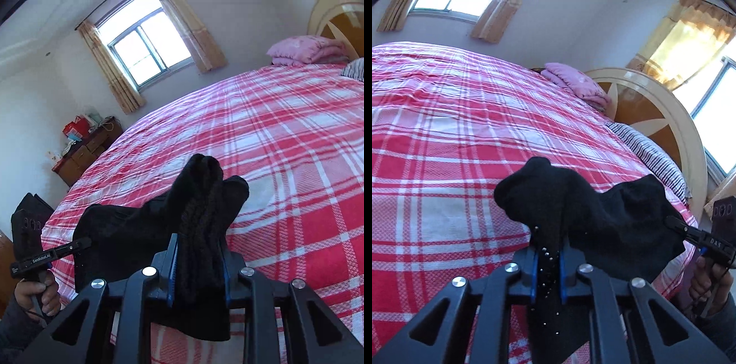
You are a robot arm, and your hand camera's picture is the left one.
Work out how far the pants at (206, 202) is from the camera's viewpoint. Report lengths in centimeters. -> Approximately 12.2 centimeters.
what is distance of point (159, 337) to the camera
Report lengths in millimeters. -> Approximately 114 millimeters.
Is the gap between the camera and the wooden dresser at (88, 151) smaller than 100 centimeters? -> No.
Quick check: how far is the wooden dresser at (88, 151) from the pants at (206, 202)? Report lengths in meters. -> Approximately 2.331 meters.
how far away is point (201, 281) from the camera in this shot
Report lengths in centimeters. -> Approximately 8.1 centimeters.
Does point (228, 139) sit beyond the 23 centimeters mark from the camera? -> Yes.
